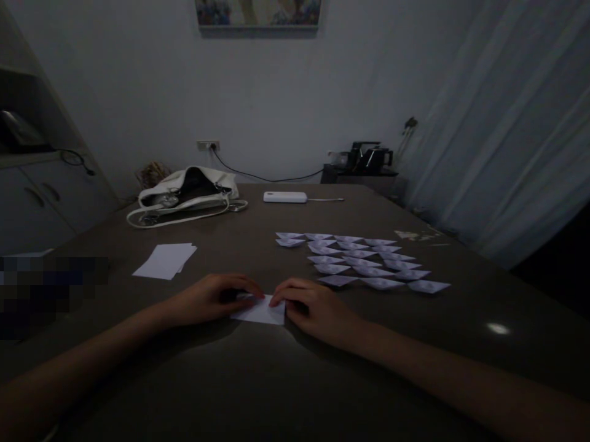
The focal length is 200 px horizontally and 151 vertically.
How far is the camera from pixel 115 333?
0.179m

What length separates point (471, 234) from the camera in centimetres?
109.6

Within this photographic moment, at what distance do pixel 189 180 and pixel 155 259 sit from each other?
0.393 m

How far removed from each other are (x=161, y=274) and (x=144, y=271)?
0.038m

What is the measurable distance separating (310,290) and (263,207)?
463mm

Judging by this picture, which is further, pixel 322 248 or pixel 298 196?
pixel 298 196

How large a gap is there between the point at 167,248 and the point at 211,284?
210 millimetres

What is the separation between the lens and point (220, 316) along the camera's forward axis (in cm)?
23.3

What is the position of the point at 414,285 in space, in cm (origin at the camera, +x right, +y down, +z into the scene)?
(18.5, 13.7, 34.2)

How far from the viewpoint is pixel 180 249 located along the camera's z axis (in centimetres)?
37.6

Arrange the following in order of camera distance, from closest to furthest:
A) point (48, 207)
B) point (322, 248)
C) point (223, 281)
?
point (223, 281)
point (322, 248)
point (48, 207)

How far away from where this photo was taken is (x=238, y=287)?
26.3 cm

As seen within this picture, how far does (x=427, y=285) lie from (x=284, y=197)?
47.1 cm

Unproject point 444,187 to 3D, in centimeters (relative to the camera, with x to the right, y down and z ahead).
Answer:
(83.4, -25.6, 128.0)

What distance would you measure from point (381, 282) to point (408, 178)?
4.702ft

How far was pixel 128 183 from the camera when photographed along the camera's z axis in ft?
3.487

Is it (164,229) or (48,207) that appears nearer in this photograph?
(164,229)

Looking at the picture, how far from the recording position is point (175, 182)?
0.524m

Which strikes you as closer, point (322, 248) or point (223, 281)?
point (223, 281)

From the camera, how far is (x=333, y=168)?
1313 millimetres

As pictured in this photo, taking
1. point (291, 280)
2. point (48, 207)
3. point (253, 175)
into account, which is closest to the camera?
point (291, 280)

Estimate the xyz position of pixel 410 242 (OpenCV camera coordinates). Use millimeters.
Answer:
(261, 68, 502)

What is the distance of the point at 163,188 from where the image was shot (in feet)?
1.631
